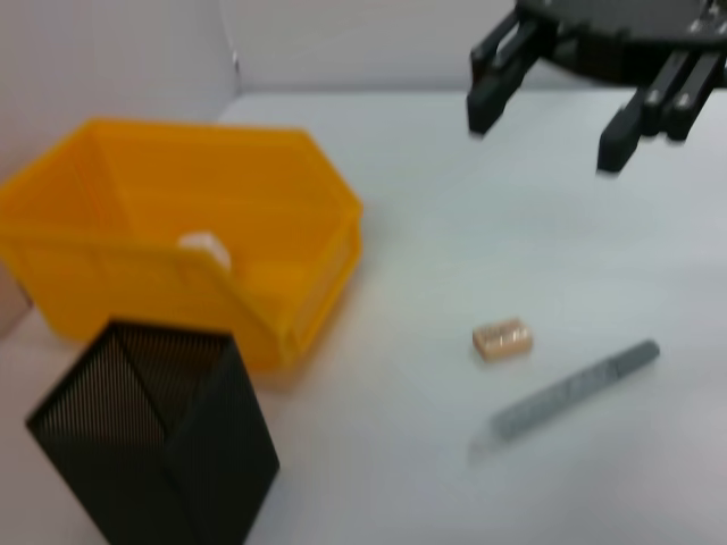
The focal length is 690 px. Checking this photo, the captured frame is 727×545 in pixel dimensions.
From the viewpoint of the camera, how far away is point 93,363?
34.4cm

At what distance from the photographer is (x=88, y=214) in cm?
53.4

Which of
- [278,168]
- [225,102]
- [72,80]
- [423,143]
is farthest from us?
[225,102]

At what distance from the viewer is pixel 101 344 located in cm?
34.8

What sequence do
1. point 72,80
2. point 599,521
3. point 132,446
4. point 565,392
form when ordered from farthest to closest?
1. point 72,80
2. point 565,392
3. point 599,521
4. point 132,446

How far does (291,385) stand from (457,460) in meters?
0.121

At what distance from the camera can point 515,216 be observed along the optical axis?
0.564 meters

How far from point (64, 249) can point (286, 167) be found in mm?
155

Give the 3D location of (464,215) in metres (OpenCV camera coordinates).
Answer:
(0.090, -0.050, 0.575)

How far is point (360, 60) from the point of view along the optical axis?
78.7 centimetres

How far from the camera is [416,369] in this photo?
446 mm

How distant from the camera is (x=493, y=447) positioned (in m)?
0.391

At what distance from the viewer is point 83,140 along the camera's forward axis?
1.723ft

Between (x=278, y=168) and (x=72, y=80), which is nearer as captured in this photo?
(x=278, y=168)

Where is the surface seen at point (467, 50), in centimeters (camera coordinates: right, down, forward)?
(12.0, -24.2, 74.7)

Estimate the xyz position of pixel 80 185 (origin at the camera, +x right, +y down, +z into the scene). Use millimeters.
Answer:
(-207, -68, 525)

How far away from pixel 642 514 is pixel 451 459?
0.099 metres

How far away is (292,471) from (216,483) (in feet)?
0.249

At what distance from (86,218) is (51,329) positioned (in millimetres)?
88

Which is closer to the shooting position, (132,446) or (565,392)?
(132,446)

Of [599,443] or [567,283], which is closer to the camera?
[599,443]

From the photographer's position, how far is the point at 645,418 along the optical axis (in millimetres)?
393

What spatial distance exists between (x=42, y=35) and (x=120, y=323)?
312 millimetres
